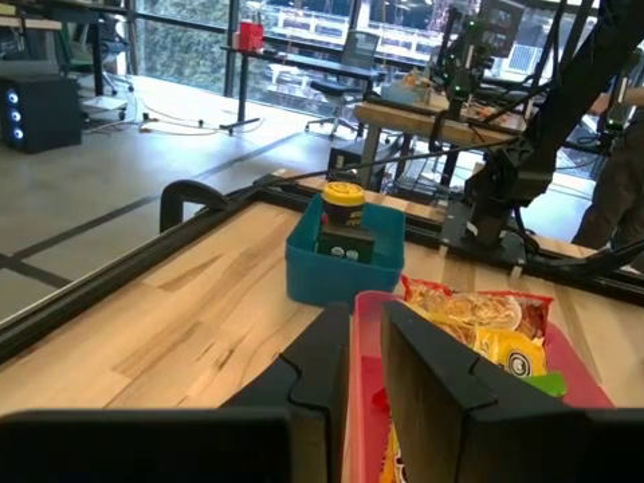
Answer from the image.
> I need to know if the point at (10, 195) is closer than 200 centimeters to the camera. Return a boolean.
false
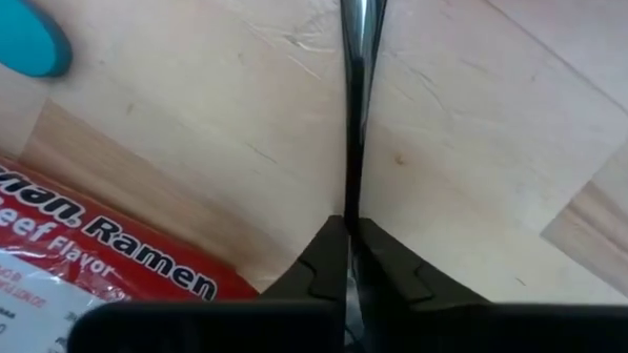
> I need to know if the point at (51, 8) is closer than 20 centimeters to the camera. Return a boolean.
true
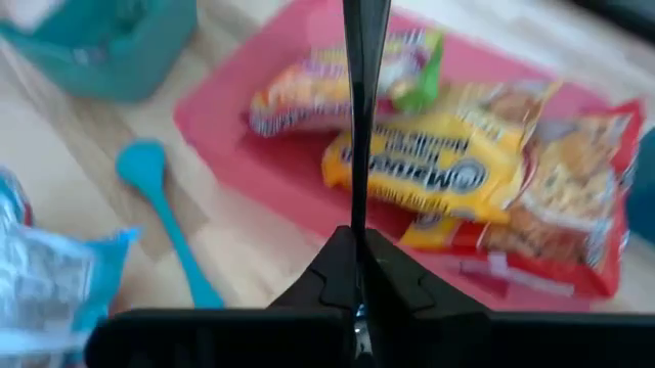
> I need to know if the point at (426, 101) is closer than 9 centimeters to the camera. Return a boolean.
false
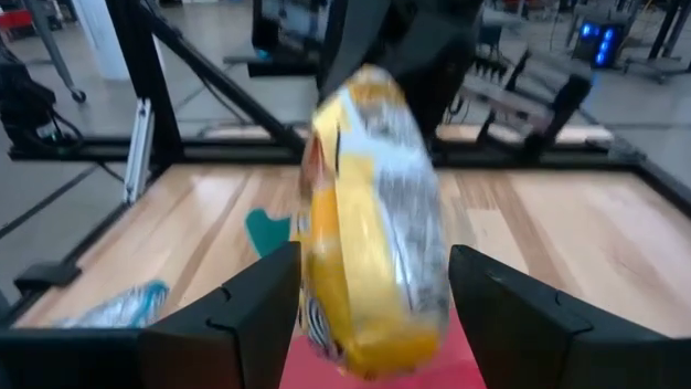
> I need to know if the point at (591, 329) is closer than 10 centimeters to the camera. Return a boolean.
true
